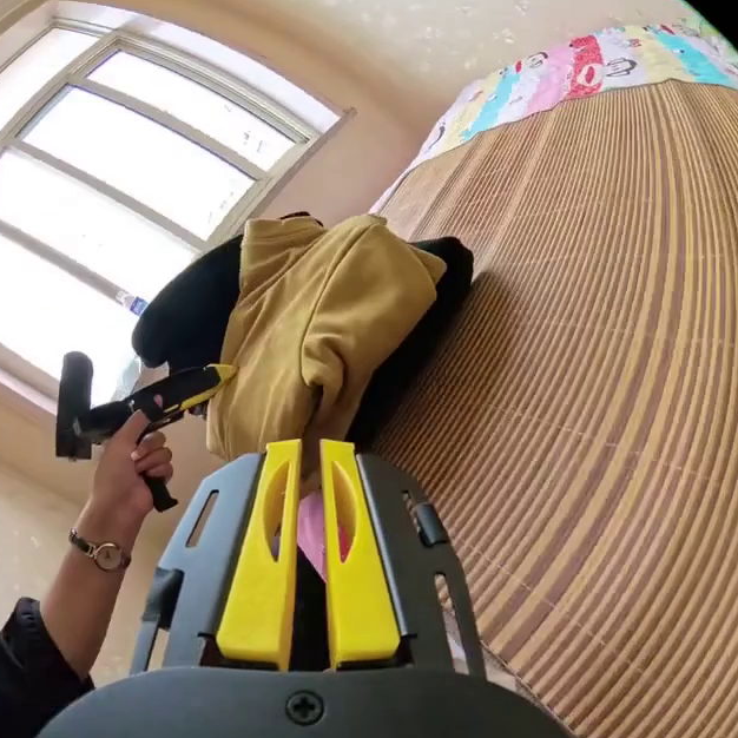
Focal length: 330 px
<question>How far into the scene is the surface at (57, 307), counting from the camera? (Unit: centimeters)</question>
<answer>108.1 cm</answer>
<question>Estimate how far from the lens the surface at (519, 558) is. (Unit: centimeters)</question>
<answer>19.7 cm</answer>
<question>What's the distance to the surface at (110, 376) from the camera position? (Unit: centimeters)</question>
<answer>121.6 cm</answer>
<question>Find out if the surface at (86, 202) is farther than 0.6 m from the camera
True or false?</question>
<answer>True</answer>
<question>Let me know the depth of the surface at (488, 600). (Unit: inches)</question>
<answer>7.4 in</answer>
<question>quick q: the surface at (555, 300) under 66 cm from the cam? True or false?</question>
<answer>True</answer>
